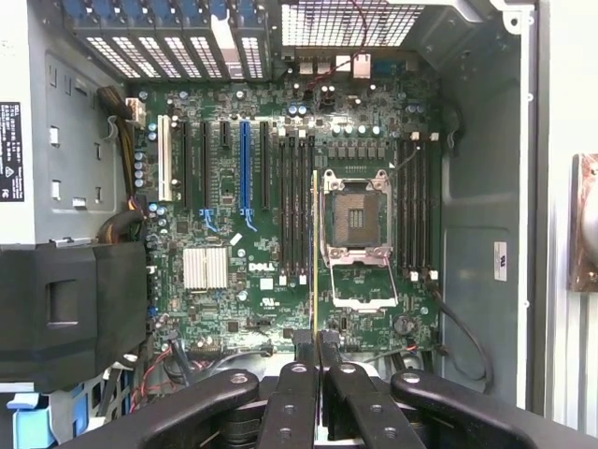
| distance camera to the spot at pixel <263, 250> | 39 cm |
| the spot at pixel <466, 161> depth | 35 cm |
| nearer item, the spot at pixel <479, 311> vs the CPU socket seen at <356, 220> | the spot at pixel <479, 311> |
